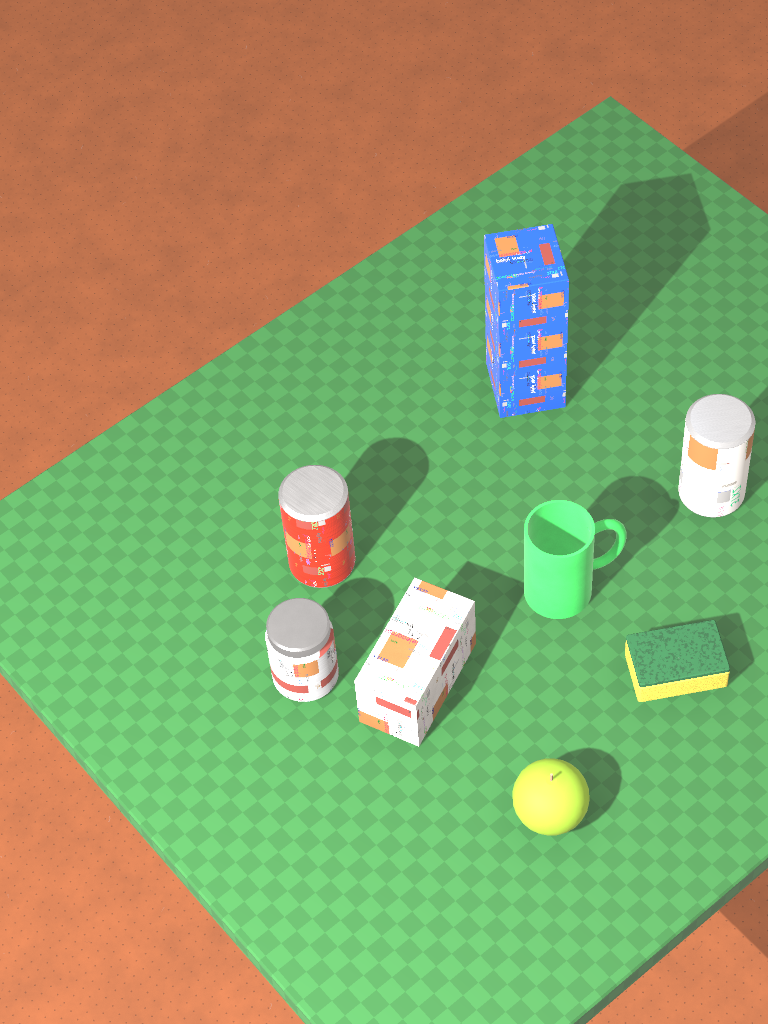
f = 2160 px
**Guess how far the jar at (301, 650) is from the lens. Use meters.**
Around 1.97 m.

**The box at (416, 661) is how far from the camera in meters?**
Estimated at 1.98 m.

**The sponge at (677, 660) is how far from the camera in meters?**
Approximately 2.01 m.

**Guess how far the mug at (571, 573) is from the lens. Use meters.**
Approximately 2.02 m.

